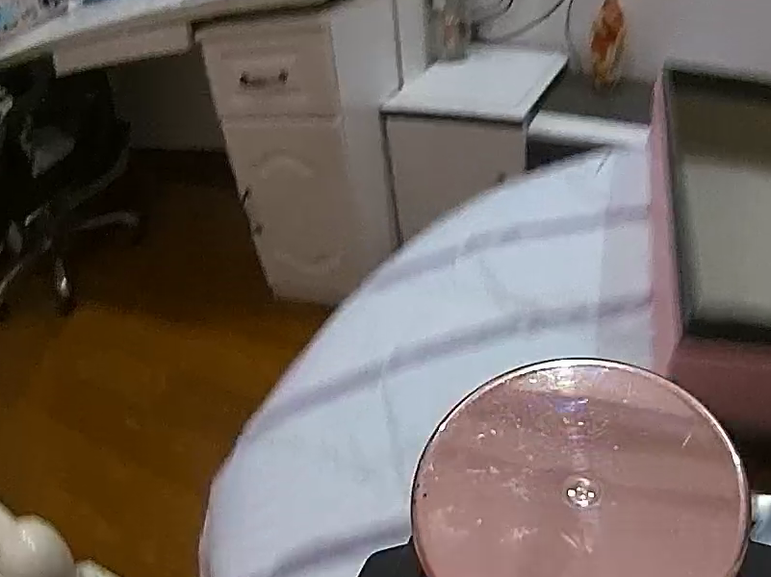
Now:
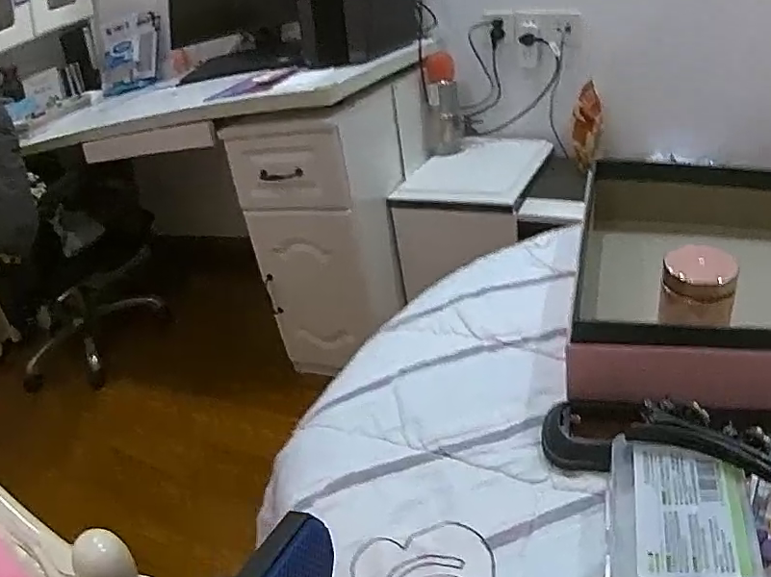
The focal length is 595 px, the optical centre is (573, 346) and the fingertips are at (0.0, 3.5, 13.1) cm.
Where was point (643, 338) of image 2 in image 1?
out of view
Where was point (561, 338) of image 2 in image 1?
[639, 324]
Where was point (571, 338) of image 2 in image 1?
[680, 343]
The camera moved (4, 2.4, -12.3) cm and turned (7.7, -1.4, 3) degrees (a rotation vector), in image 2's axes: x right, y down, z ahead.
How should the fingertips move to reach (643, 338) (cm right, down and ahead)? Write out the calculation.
In image 1: out of view, so can't triangulate
Estimated depth ≈ 29.7 cm
Right of the camera = (x − centre x) × depth / focal length = (643 − 573) × 29.7 / 595 = 3.5 cm
Down from the camera = (y − centre y) × depth / focal length = (338 − 346) × 29.7 / 595 = -0.4 cm
From the fingertips = (right, down, depth) − fingertips = (3.5, -0.4, 29.7) − (0.0, 3.5, 13.1) = (3.5, -3.9, 16.6) cm
Would the fingertips close on that exact spot? no
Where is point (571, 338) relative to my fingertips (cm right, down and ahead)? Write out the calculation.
In image 1: (680, 343)
Lens distortion: small
Without the rotation = (680, 343) rotated by (-7.7, 1.4, -3) degrees = (698, 417)
Disparity in x = 698 − 571 = 127 px
Pixels from centre = 698 − 573 = 125 px
Depth = (focal length × move right − pixels from centre × move ahead) / disparity = (595 × 4 − 125 × (-12.3)) / 127 = (2380 − (-1537.5)) / 127 = 3917.5 / 127 = 30.8 cm
Right of the camera = (x − centre x) × depth / focal length = (571 − 573) × 30.8 / 595 = -0.1 cm
Down from the camera = (y − centre y) × depth / focal length = (338 − 346) × 30.8 / 595 = -0.4 cm
From the fingertips = (right, down, depth) − fingertips = (-0.1, -0.4, 30.8) − (0.0, 3.5, 13.1) = (-0.1, -3.9, 17.7) cm
Would the fingertips close on that exact spot? no
